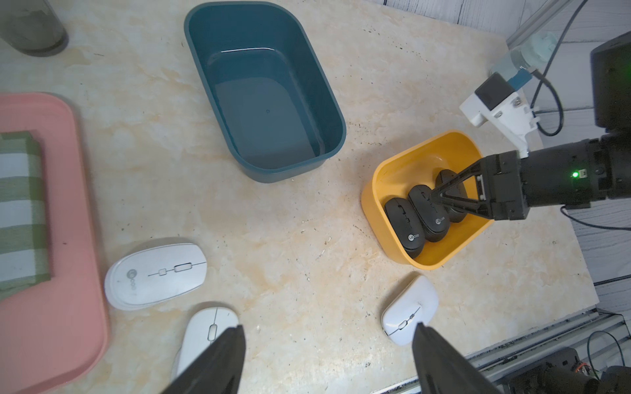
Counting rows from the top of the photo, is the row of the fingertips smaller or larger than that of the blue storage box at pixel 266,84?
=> Larger.
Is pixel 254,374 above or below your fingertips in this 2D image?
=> Below.
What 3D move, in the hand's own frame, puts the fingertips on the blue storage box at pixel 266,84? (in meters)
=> 0.090 to the left, 0.092 up, 0.348 forward
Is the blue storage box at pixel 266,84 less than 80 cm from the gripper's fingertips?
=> Yes.
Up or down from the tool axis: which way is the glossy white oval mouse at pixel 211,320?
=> down
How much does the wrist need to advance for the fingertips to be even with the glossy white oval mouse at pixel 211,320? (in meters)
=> 0.106
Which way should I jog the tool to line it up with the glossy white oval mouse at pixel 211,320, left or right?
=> left
